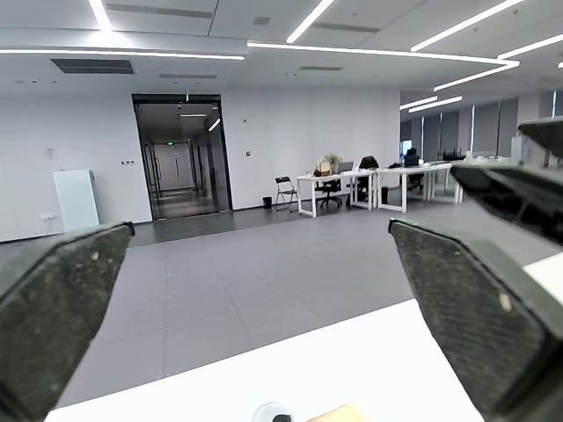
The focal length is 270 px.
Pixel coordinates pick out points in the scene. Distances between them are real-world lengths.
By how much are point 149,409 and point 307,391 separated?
209mm

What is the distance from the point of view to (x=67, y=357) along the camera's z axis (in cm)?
6.5

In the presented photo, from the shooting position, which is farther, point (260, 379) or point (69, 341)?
point (260, 379)

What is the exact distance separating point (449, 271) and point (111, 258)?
0.313 feet

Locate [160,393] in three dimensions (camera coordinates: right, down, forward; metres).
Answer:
(-0.163, 0.242, 0.374)

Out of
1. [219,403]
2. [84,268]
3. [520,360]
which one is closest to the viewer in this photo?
[520,360]

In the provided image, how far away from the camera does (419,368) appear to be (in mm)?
397

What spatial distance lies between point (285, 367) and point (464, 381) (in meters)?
0.40

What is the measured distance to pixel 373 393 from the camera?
1.181ft

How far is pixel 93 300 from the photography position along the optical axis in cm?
7.5

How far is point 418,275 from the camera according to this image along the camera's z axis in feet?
0.26

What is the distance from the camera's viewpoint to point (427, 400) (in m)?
0.34

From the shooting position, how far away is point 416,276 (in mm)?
80

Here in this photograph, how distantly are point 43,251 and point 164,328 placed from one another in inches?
74.34

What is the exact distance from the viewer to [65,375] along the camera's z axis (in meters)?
0.06

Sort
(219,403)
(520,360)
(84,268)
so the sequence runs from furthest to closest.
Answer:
(219,403)
(84,268)
(520,360)

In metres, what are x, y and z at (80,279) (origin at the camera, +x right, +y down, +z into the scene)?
(-0.051, 0.015, 0.070)

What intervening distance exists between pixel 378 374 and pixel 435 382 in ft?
0.24

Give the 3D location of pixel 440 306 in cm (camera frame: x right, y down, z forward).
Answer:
(4.2, 2.2, 7.0)

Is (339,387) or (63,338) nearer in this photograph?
(63,338)

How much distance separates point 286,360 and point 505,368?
1.402ft

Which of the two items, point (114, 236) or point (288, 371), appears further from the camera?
point (288, 371)

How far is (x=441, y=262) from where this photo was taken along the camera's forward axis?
2.68 inches
